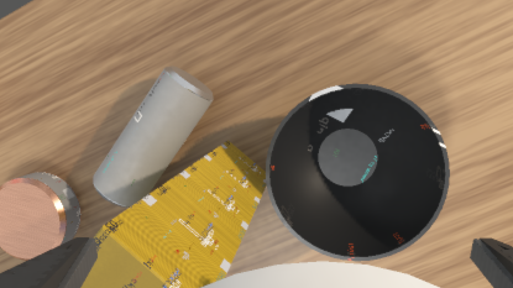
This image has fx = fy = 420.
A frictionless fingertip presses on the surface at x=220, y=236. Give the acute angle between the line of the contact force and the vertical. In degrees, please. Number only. 90
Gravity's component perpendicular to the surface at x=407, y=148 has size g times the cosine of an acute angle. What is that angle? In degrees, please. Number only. 54
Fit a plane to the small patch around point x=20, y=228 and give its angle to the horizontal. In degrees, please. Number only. 0
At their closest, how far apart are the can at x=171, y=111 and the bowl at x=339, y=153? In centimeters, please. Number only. 7
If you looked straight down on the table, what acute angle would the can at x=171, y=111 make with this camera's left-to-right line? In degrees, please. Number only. 55
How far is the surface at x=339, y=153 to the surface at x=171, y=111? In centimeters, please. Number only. 16
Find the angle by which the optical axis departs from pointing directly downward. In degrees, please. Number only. 11
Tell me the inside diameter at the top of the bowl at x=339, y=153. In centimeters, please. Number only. 13
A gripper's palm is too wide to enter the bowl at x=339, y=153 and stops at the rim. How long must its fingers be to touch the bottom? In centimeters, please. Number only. 7
